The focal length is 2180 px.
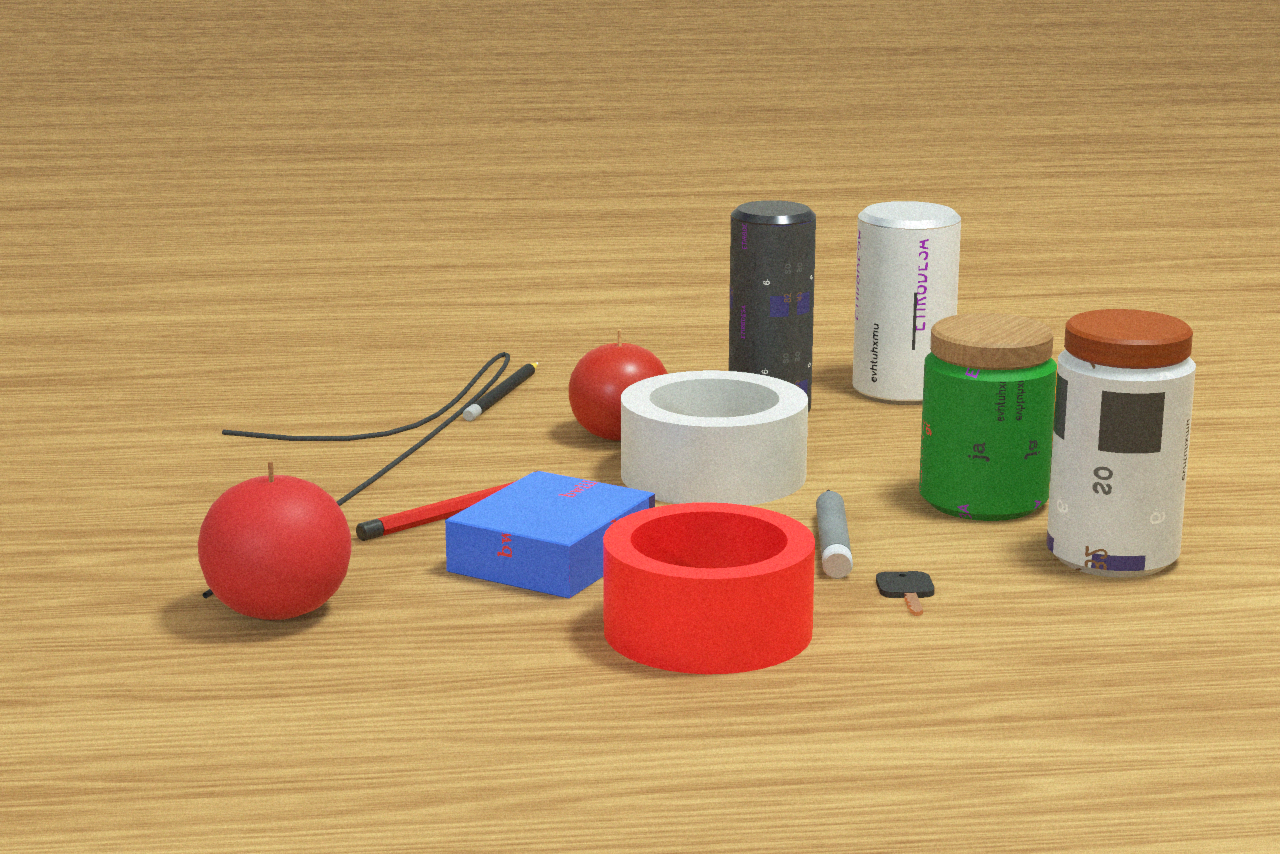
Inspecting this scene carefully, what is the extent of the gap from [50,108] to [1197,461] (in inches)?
62.13

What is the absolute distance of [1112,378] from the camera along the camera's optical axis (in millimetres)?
1096

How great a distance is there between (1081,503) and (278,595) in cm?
41.0

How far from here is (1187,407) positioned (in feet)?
3.65

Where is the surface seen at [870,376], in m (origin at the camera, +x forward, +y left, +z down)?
(1.414, -0.150, -0.033)

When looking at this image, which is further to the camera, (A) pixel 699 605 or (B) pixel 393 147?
(B) pixel 393 147

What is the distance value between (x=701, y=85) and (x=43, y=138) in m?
0.78

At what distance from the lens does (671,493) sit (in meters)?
1.24

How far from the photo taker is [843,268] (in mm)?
1760

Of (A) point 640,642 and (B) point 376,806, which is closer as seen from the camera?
(B) point 376,806

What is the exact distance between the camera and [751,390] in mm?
1299

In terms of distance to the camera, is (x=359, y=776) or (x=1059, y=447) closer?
(x=359, y=776)

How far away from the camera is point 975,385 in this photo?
1.18m

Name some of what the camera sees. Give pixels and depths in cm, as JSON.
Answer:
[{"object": "key", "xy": [906, 587], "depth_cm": 111.1}]

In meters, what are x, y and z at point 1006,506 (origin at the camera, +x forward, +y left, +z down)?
(1.203, -0.202, 0.044)

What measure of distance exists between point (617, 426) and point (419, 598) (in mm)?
251

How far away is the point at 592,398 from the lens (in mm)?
1316

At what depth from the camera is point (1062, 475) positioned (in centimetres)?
113.1
